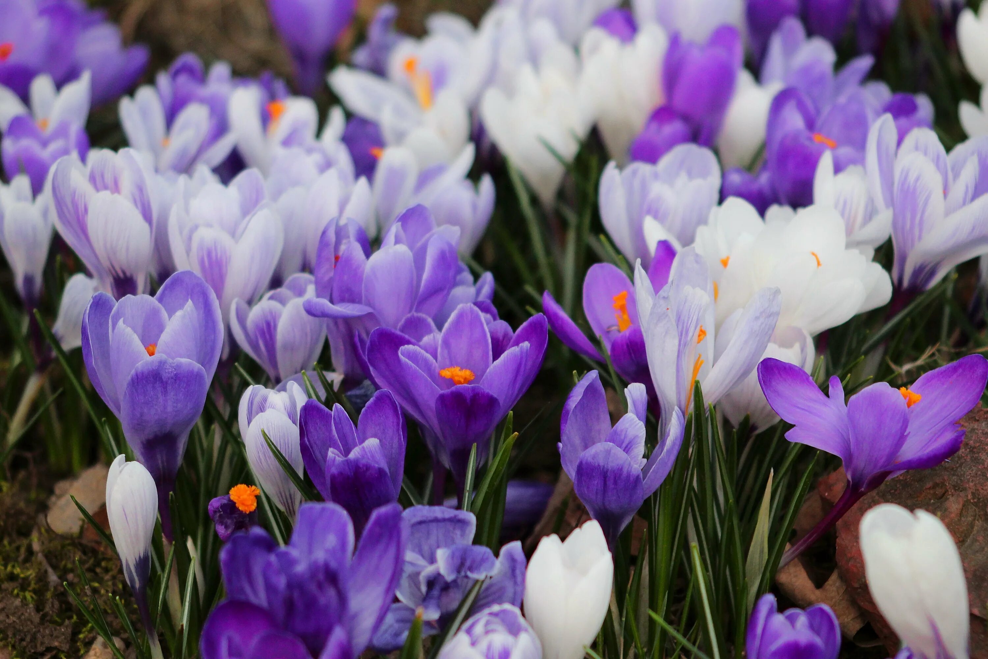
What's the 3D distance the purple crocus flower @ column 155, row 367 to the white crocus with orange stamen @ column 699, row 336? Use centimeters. 15
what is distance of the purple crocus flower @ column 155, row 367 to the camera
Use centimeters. 37
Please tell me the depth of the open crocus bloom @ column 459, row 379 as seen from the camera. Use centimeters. 38
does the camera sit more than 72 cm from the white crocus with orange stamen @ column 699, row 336 No.
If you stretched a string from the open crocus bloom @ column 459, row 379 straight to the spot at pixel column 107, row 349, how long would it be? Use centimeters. 10
